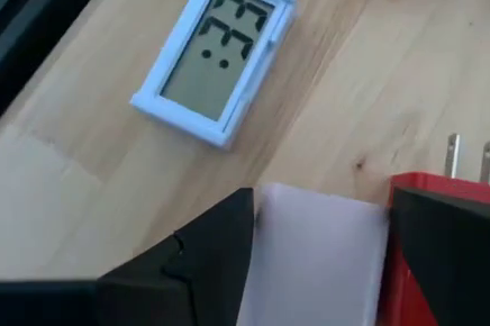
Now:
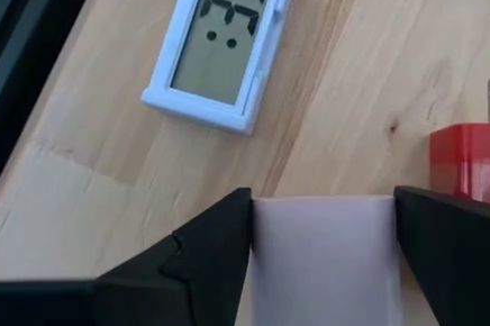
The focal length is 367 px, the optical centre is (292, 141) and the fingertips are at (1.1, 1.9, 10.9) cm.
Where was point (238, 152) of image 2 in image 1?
[213, 166]
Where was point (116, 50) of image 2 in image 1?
[114, 51]
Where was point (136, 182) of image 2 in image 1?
[111, 180]
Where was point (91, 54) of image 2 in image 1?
[90, 51]
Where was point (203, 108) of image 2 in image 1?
[188, 120]
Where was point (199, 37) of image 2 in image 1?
[195, 53]
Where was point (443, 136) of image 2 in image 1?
[402, 180]
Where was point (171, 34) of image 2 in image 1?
[169, 46]
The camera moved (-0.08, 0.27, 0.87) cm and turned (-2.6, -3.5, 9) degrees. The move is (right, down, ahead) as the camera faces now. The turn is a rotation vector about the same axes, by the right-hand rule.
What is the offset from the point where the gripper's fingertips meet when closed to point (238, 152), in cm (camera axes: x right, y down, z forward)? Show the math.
In image 1: (213, 166)
Lens distortion: small
Corrected for the turn = (213, 166) rotated by (2.6, 3.5, -9) degrees = (240, 159)
Parallax in y = 159 - 152 = 7 px, too small to triangulate
Depth ~ 12.6 cm
Right of the camera = (x - centre x) * depth / focal length = (238 - 292) * 12.6 / 367 = -1.9 cm
Down from the camera = (y - centre y) * depth / focal length = (152 - 141) * 12.6 / 367 = 0.4 cm
From the fingertips = (right, down, depth) - fingertips = (-1.9, 0.4, 12.6) - (1.1, 1.9, 10.9) = (-3.0, -1.5, 1.7) cm
If I closed now, would that point be between the fingertips? no
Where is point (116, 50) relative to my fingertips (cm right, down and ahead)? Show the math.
In image 1: (114, 51)
Lens distortion: small
Corrected for the turn = (114, 51) rotated by (2.6, 3.5, -9) degrees = (126, 63)
Parallax in y = 63 - 50 = 13 px
Pixels from centre = 63 - 141 = -78 px
Depth = (focal length * move down - pixels from centre * move ahead) / parallax = (367 * 0.27 - (-78) * 0.87) / 13 = (99.09 - (-67.86)) / 13 = 166.95 / 13 = 12.8 cm
Right of the camera = (x - centre x) * depth / focal length = (116 - 292) * 12.8 / 367 = -6.1 cm
Down from the camera = (y - centre y) * depth / focal length = (50 - 141) * 12.8 / 367 = -3.2 cm
From the fingertips = (right, down, depth) - fingertips = (-6.1, -3.2, 12.8) - (1.1, 1.9, 10.9) = (-7.2, -5.1, 1.9) cm
If I closed now, would that point be between the fingertips? no
